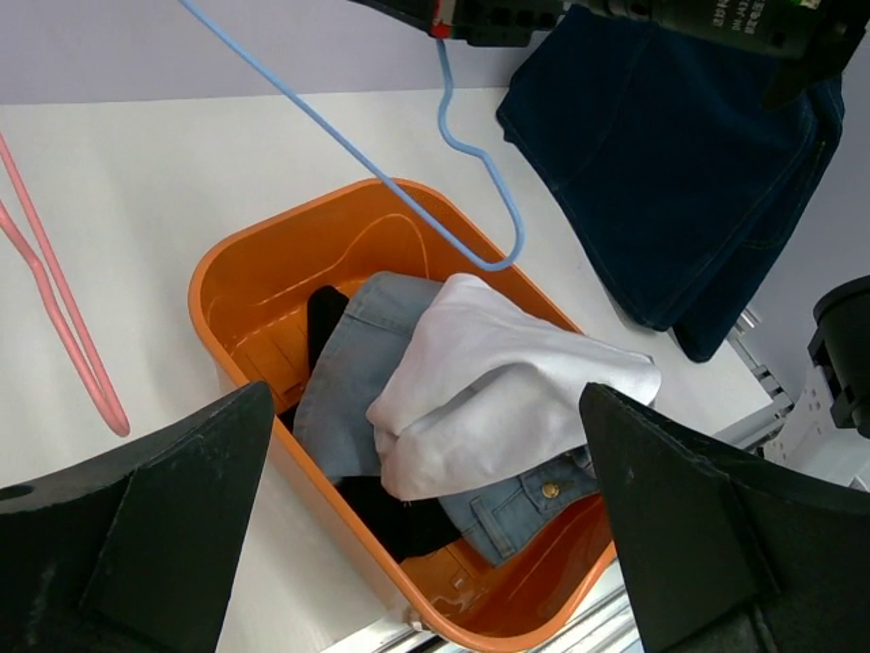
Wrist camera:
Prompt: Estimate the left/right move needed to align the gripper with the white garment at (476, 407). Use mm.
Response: 27 right

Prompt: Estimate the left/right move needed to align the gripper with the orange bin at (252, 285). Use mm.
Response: 172 left

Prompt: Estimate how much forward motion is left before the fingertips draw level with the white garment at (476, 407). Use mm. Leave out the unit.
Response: 104

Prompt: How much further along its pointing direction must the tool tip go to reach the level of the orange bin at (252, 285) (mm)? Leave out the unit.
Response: 269

